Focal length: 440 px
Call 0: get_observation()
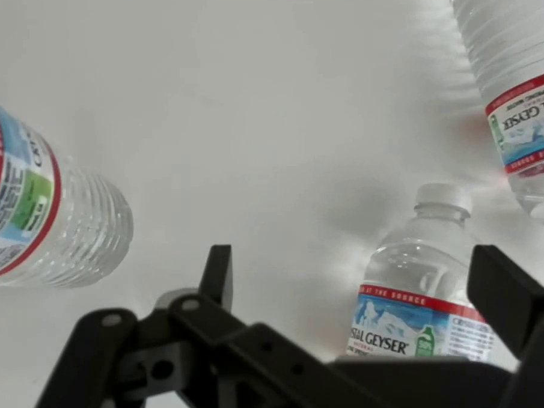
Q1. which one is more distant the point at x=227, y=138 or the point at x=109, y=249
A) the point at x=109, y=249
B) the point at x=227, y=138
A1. B

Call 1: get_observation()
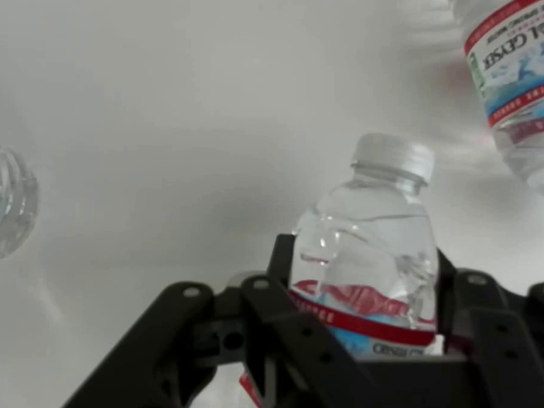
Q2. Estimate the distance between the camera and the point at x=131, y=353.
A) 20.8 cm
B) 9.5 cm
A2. B

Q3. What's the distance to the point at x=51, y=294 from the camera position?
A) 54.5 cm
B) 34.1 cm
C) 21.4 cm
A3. C

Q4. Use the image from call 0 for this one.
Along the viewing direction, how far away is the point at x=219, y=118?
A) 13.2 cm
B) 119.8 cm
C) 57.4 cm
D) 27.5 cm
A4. D

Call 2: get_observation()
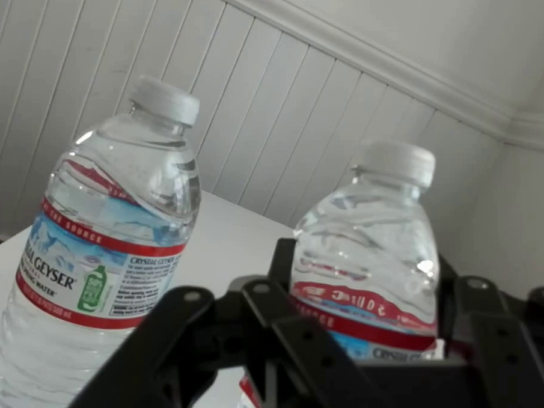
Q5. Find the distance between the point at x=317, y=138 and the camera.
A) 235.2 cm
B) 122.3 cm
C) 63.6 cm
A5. B

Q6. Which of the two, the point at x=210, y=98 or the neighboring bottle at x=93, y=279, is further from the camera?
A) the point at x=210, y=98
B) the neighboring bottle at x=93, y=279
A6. A

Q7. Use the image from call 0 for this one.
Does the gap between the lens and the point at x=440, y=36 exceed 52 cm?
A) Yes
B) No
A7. B

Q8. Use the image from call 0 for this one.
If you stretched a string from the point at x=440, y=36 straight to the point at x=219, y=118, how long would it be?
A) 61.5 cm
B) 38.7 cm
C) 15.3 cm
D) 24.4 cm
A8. C

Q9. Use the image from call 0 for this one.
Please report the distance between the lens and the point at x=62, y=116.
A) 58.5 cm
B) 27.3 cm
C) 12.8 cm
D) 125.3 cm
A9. B

